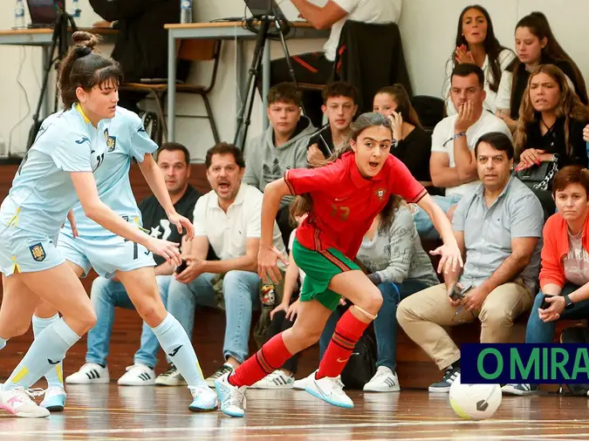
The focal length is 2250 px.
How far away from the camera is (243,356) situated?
1270 cm

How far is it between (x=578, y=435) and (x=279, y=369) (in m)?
5.66

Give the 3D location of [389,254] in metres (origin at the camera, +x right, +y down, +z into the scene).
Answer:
(0.54, 0.19, 12.73)

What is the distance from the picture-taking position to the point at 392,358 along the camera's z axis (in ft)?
40.9

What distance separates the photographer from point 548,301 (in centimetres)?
1153

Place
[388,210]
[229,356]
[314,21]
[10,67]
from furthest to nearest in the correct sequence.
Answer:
[10,67], [314,21], [229,356], [388,210]

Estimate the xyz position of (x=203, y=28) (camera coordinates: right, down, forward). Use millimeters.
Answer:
(-662, -1403, 16422)

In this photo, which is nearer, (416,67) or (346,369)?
(346,369)

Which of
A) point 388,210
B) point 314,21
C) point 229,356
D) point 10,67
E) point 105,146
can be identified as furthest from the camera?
point 10,67

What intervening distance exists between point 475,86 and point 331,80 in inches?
77.2

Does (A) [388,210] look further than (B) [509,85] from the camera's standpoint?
No

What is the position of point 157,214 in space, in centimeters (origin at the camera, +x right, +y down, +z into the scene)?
(-86, -4, 1417)

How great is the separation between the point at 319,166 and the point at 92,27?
8.72m

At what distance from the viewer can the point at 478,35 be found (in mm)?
14828

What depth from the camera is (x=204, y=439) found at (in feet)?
22.7

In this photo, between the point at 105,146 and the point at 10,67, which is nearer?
the point at 105,146

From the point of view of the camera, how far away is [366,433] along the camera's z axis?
738 cm

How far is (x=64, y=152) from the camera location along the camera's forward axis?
8.45 metres

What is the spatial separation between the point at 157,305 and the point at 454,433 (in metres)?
2.16

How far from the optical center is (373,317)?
9.59m

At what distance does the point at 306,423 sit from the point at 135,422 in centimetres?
63

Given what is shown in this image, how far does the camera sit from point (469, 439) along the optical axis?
695cm

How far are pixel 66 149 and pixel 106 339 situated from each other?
5265 millimetres
